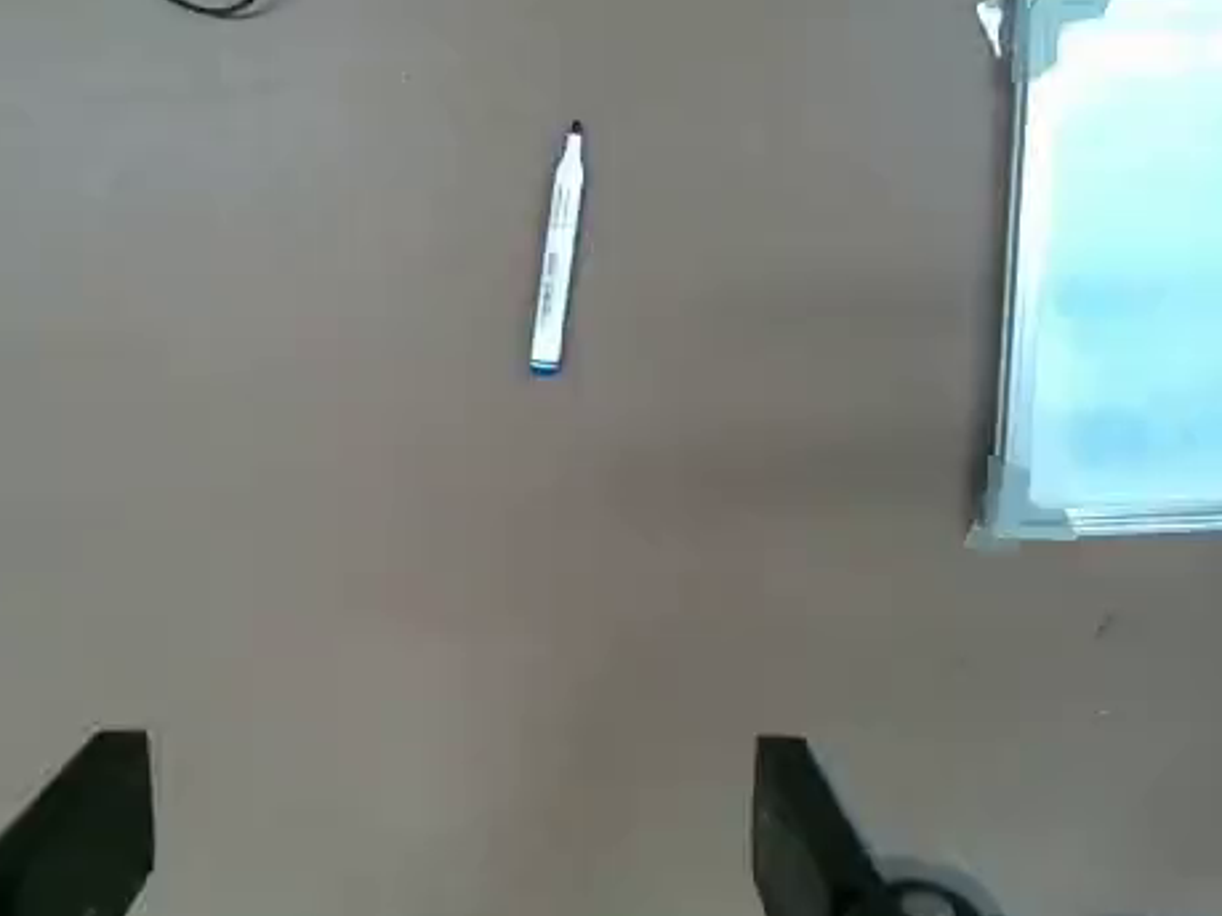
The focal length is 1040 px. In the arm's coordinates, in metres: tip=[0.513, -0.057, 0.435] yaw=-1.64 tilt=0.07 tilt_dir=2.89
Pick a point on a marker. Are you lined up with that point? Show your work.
Marker: pixel (571, 174)
Where the gripper would land: (521, 357)
Offset right in the image ≈ 0.027 m
Offset up in the image ≈ 0.100 m
Image right, in the arm's axes = (cos(yaw), sin(yaw)) = (cos(-1.64), sin(-1.64)) = (-0.069, -0.998)
Image up, in the arm's axes = (-sin(yaw), cos(yaw)) = (0.998, -0.069)
Move = offset right × image right + offset up × image up = 0.027 × (-0.069, -0.998) + 0.100 × (0.998, -0.069) = (0.098, -0.034) m
Target = tip + move = (0.513, -0.057) + (0.098, -0.034) = (0.611, -0.091) m
Length of the move = √(0.098² + (-0.034)²) = 0.104 m
Lined up (within 0.02 m)? 0.104 ≥ 0.02, so no
